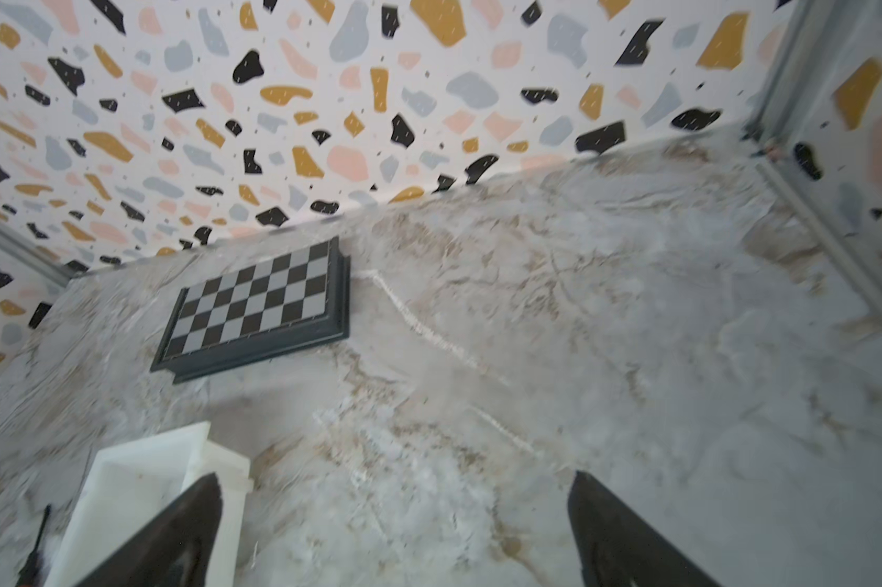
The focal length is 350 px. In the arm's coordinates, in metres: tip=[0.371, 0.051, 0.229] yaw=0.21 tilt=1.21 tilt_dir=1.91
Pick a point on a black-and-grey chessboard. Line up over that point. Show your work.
Black-and-grey chessboard: at (272, 309)
Where the gripper would land: (489, 572)
Error right in the picture ≈ -0.204 m
Error up in the picture ≈ 0.238 m
Picture right, in the arm's axes = (cos(yaw), sin(yaw)) = (cos(0.21), sin(0.21)) = (0.978, 0.208)
Picture up, in the arm's axes = (-sin(yaw), cos(yaw)) = (-0.208, 0.978)
Move = error right × picture right + error up × picture up = -0.204 × (0.978, 0.208) + 0.238 × (-0.208, 0.978) = (-0.249, 0.190) m
Target = tip + move = (0.371, 0.051) + (-0.249, 0.190) = (0.122, 0.241) m
Length of the move = √((-0.249)² + 0.190²) = 0.313 m
Already lined up (within 0.02 m)? 0.313 ≥ 0.02, so no
